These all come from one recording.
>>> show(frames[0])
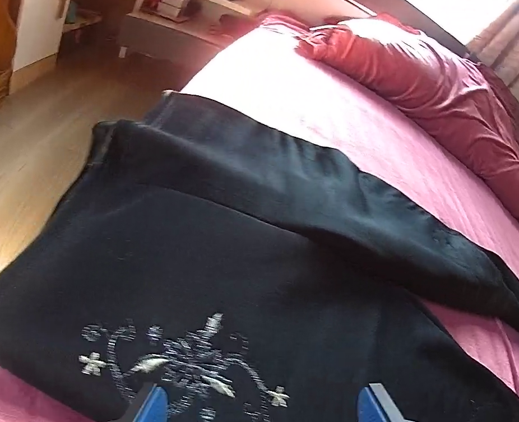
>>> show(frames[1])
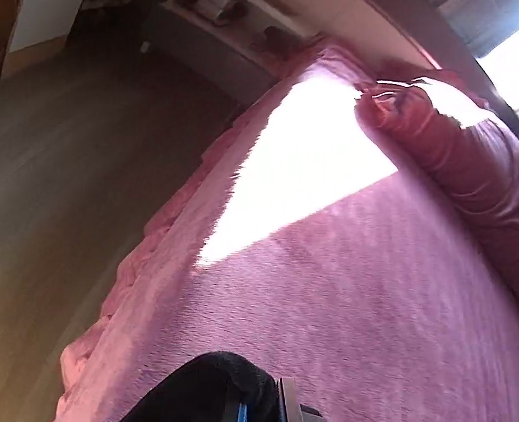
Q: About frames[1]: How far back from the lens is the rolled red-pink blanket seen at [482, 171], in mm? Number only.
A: 759
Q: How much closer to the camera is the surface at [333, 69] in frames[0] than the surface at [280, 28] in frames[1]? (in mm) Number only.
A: 239
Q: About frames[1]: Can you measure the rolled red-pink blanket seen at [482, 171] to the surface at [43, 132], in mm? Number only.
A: 1139
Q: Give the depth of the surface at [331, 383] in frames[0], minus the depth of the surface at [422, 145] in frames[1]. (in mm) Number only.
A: -536
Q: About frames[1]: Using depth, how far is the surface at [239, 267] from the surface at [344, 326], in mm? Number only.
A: 109
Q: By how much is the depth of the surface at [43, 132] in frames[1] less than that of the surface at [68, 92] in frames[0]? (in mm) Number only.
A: 362
